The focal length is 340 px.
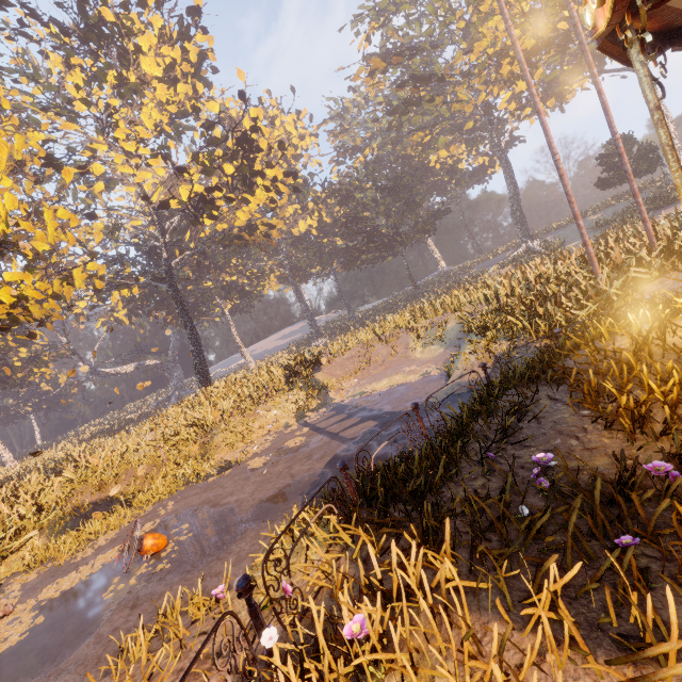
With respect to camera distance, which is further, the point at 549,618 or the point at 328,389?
the point at 328,389

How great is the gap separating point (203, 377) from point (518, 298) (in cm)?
2349

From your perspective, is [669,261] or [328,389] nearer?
[669,261]

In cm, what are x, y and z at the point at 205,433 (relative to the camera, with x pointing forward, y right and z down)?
(1498, -597, 405)

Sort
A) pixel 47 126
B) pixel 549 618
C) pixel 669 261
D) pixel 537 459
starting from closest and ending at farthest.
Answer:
pixel 549 618, pixel 537 459, pixel 669 261, pixel 47 126

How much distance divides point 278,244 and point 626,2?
53195 millimetres

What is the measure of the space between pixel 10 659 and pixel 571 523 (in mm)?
8841

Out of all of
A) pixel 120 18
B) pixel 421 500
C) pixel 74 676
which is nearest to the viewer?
pixel 421 500

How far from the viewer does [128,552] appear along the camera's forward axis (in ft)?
25.2

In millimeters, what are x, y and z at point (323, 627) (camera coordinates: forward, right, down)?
(3268, -168, 2742)

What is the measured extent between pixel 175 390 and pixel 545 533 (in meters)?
62.4

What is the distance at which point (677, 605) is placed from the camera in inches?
81.7

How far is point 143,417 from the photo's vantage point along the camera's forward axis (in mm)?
50781

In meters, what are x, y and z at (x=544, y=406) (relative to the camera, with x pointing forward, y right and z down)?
(5.25, 3.12, 1.01)

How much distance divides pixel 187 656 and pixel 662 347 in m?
7.16

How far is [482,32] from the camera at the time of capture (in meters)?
27.0

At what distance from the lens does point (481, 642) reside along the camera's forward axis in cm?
210

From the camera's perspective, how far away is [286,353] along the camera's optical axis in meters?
55.3

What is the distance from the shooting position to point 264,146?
23.1 metres

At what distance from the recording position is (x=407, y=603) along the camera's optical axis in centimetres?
262

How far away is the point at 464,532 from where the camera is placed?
10.6 ft

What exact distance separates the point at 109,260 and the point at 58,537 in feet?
97.4

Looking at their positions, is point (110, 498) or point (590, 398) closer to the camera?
point (590, 398)
